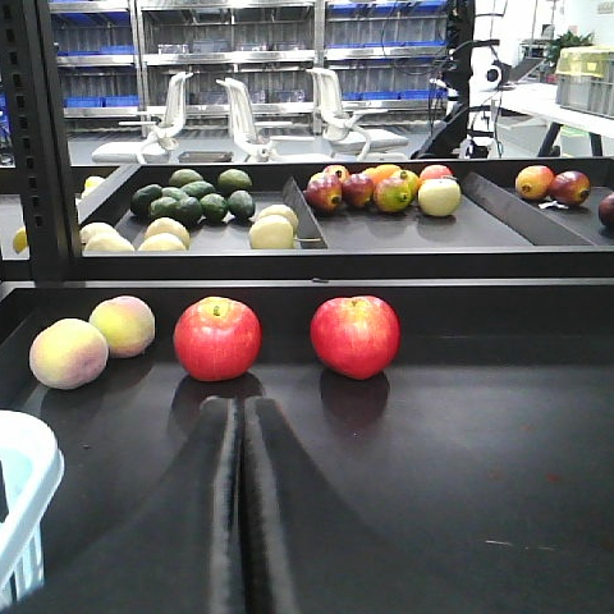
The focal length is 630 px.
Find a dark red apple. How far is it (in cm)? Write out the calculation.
Position in the image: (353, 329)
Endpoints: (311, 337), (399, 337)
Size in pixels = 399 - 311 = 88 px
Real size ≈ 9.6 cm
Distance = focal length * real size / size in pixels = 630 * 9.6 / 88 = 68.7 cm
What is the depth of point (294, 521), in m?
0.077
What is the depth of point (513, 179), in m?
1.489
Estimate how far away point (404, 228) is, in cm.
123.6
